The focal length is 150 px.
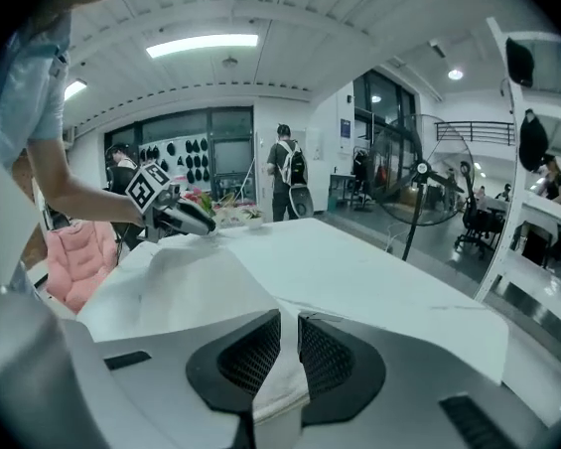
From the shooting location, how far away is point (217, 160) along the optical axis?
3.03 meters

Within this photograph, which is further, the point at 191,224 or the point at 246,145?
the point at 246,145

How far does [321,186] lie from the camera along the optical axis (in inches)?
116.29

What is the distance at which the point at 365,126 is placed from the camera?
3644 mm

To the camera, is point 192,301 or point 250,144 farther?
point 250,144

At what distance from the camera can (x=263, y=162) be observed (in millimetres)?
2614

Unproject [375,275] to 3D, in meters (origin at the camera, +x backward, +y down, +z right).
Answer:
(-0.251, 0.098, 0.187)

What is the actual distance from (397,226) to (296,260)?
246.5 centimetres

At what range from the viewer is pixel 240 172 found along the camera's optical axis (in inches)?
125.73

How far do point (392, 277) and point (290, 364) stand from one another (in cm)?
24.9

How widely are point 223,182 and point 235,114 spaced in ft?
4.96

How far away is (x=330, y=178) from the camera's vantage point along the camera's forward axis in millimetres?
2991

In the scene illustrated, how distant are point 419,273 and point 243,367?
1.203 feet

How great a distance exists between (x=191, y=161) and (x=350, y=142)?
3.68 meters

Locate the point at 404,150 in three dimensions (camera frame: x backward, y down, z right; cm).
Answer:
(-84.3, -56.3, 88.8)

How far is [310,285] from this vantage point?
24.0 cm

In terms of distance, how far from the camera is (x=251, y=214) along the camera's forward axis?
0.50 m

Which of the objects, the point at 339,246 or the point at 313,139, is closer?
the point at 339,246

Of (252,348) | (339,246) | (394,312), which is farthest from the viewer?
(339,246)

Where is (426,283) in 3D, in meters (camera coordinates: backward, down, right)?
(-0.205, 0.111, 0.287)

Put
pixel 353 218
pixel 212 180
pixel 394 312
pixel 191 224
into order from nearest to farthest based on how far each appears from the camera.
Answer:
pixel 394 312 < pixel 191 224 < pixel 353 218 < pixel 212 180

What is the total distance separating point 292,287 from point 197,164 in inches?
139.17

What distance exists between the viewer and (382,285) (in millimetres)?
222
